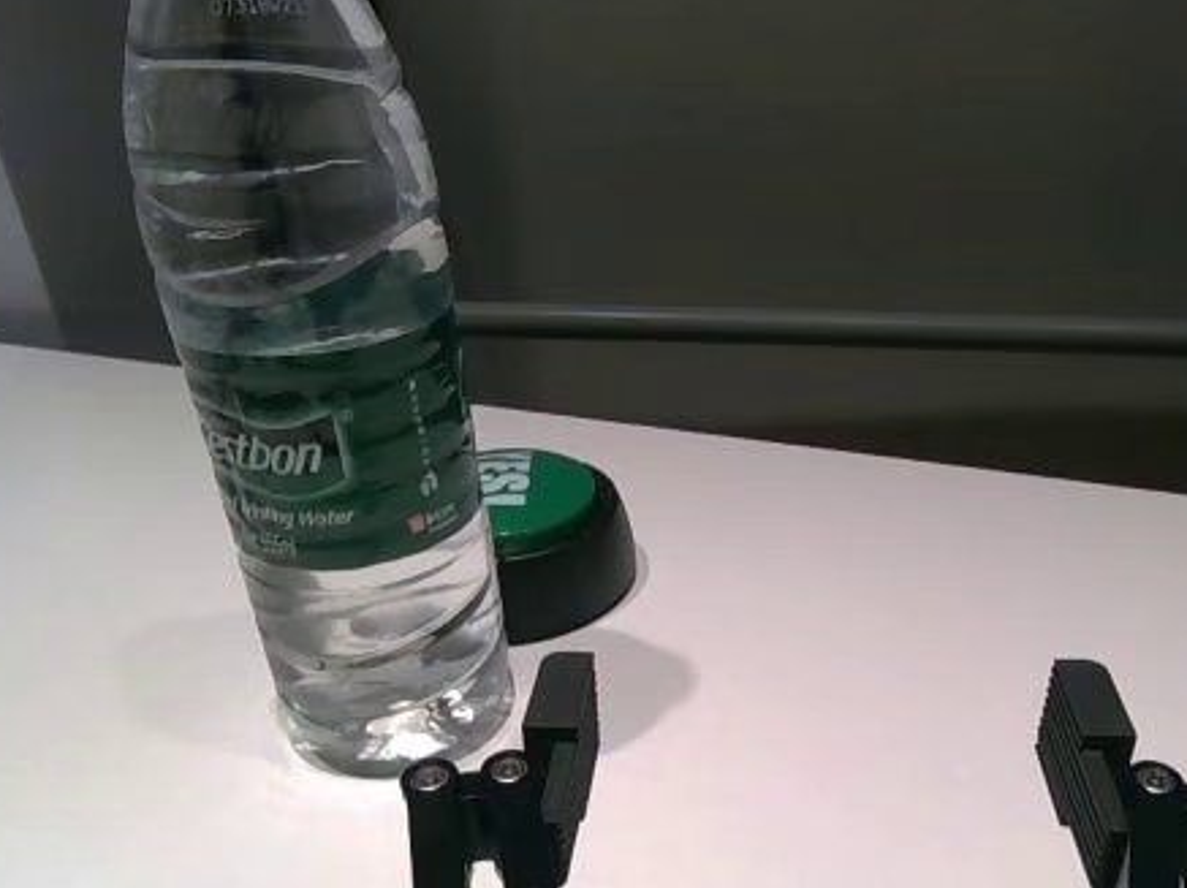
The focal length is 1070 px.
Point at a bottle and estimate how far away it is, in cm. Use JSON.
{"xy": [324, 354], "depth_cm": 22.1}
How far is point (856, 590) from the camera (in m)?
0.362
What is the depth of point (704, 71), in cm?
79.1
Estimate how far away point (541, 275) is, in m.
0.889
